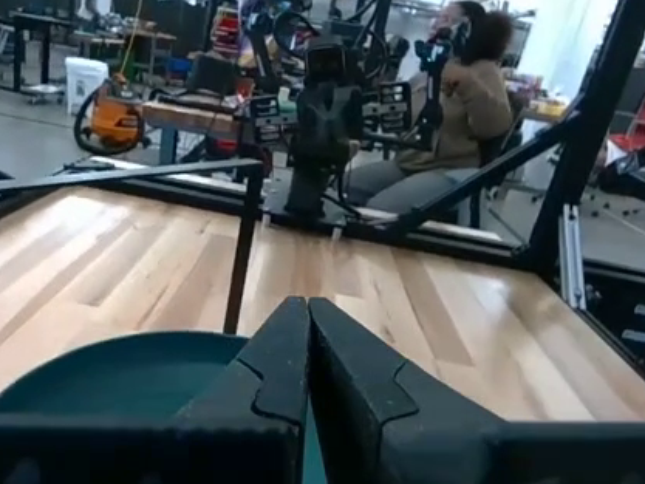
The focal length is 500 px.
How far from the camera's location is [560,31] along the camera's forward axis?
4.663m

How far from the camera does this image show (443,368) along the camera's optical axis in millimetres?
488

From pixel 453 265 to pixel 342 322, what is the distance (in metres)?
0.703

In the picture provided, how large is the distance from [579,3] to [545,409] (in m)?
5.117

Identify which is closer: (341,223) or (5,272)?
(5,272)

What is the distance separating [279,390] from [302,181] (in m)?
0.703

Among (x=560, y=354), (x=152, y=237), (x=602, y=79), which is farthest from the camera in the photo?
(x=602, y=79)

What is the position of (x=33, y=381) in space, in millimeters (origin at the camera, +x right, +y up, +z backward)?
(-137, -66, -223)

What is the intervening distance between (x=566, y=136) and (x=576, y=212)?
11.0 cm

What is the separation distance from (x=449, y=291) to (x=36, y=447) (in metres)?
0.666

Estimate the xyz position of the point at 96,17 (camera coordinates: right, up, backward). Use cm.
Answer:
(-216.5, 215.5, -453.2)

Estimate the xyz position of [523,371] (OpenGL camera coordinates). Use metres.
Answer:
(0.195, -0.128, -0.518)

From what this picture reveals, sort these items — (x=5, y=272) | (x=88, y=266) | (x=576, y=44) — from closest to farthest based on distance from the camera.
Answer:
(x=5, y=272) < (x=88, y=266) < (x=576, y=44)

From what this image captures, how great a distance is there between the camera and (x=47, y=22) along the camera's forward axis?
15.073 ft

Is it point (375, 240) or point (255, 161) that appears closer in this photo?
point (255, 161)

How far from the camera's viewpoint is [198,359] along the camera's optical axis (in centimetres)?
28.8

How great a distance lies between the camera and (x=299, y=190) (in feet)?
2.502

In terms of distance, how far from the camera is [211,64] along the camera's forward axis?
90.24 inches

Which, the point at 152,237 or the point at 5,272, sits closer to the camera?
the point at 5,272

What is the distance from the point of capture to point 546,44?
470.6cm

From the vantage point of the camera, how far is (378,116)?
1.939 ft

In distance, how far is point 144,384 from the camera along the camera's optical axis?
0.263 m

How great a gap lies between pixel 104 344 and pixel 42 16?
5609mm
